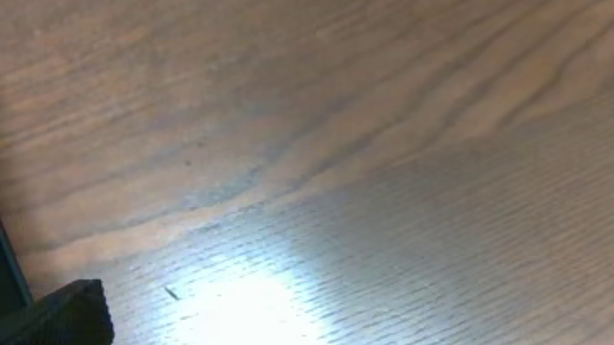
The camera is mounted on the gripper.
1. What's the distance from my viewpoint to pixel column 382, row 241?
approx. 32.7 cm
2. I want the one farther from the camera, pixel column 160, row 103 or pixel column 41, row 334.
pixel column 160, row 103
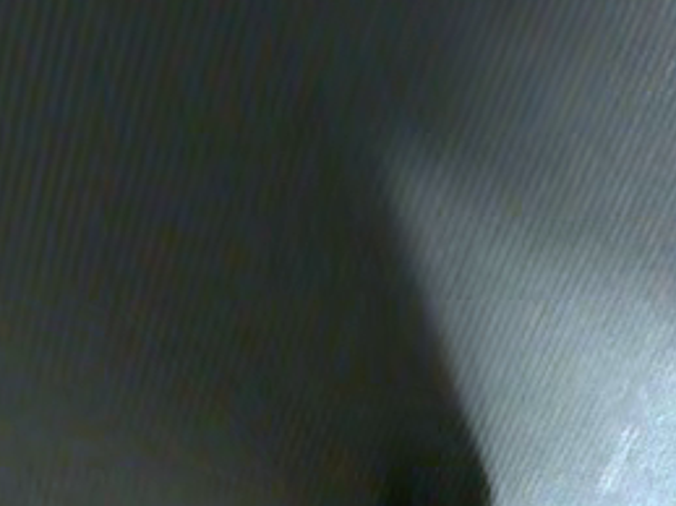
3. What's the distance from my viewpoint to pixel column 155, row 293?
approx. 7.9 cm
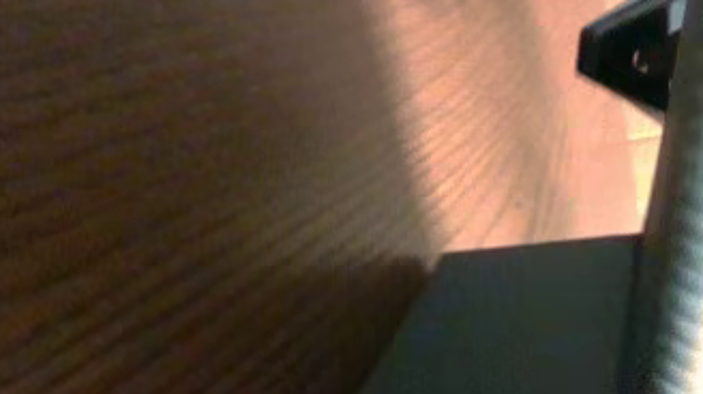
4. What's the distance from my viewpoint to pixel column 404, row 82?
approx. 28.2 cm
